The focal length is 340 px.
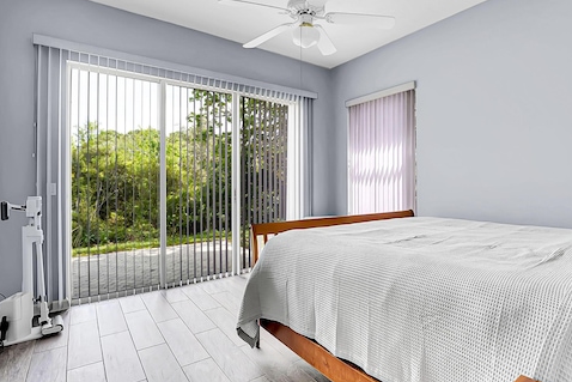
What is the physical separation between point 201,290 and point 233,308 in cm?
62

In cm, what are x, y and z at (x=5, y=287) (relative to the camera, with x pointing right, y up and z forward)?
(-215, -74, 280)

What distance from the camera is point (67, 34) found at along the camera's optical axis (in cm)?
299

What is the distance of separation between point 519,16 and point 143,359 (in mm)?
3758

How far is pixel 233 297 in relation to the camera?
10.4 feet

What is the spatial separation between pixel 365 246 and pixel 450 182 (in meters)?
2.10

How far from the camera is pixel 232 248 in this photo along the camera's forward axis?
3.90 metres

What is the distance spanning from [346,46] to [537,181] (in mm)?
2510

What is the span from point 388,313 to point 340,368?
1.37 feet

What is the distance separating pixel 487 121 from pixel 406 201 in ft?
3.88

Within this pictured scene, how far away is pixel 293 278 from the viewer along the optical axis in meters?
1.77

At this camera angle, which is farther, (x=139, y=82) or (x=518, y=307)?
(x=139, y=82)

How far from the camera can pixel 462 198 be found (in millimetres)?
3136

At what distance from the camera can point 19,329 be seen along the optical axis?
240 cm

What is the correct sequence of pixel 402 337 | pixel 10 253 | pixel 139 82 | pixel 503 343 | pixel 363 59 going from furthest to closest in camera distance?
pixel 363 59
pixel 139 82
pixel 10 253
pixel 402 337
pixel 503 343

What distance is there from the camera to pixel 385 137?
154 inches

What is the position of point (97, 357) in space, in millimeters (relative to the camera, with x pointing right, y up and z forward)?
(-1132, -1003, 2176)

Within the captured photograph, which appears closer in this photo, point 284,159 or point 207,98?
point 207,98

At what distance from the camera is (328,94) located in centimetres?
472

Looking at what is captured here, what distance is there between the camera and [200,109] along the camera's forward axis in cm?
366

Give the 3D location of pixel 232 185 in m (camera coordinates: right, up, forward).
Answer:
(-0.58, 0.07, 3.85)

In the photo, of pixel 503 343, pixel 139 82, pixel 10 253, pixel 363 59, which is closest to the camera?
pixel 503 343

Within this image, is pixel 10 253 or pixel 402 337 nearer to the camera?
pixel 402 337
